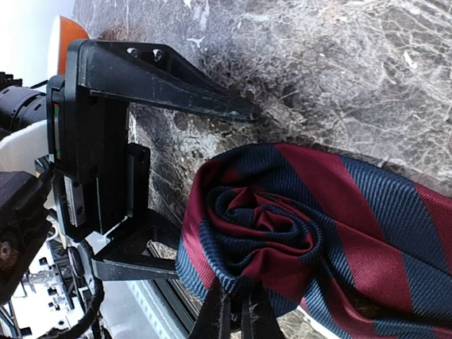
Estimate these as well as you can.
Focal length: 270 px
fingertip-to-striped fabric at (x=345, y=240) lateral offset - 4.1 cm to the right
forward reach from the fingertips to the striped fabric at (x=345, y=240) - 0.6 cm
Wrist image vertical direction from the gripper axis for the striped fabric at (x=345, y=240) - up
